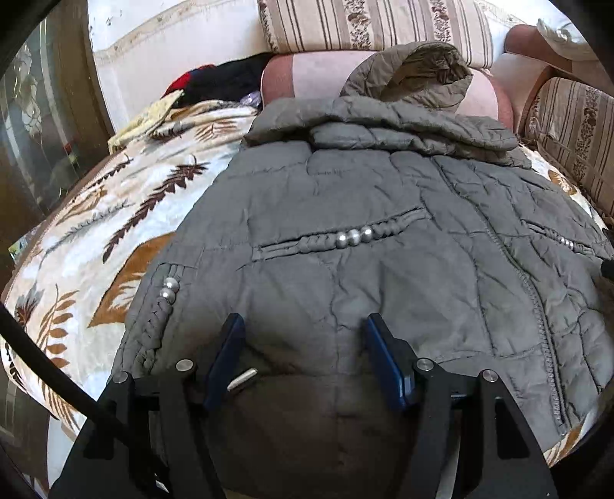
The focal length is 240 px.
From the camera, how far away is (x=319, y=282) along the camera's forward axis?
13.9 centimetres

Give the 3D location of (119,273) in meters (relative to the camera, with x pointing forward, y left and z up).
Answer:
(0.182, 0.185, -0.016)

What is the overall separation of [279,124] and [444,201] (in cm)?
21.9

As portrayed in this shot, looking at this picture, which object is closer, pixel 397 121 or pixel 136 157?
pixel 397 121

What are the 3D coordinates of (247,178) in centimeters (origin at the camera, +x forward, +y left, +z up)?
(22.5, 5.8, 7.9)

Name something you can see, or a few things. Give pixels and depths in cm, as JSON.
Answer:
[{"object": "leaf-patterned blanket", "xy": [114, 214], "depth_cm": 27.3}, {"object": "pink bolster", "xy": [307, 73], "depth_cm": 49.5}, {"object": "grey quilted jacket", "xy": [383, 238], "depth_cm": 16.0}]

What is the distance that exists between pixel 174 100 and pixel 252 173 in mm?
682

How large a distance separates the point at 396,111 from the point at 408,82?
1.073 ft

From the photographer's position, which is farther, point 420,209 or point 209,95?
point 209,95

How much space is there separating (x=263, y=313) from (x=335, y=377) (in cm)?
4.9

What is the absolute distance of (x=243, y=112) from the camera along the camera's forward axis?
1.754 ft

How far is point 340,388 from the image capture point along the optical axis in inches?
3.75

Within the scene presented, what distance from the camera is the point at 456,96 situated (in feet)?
1.191

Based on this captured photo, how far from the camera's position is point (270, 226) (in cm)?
17.5

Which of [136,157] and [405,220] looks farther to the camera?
[136,157]

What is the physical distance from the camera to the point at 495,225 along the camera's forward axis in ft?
0.507

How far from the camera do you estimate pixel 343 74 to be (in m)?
0.481

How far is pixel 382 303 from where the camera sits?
122 millimetres
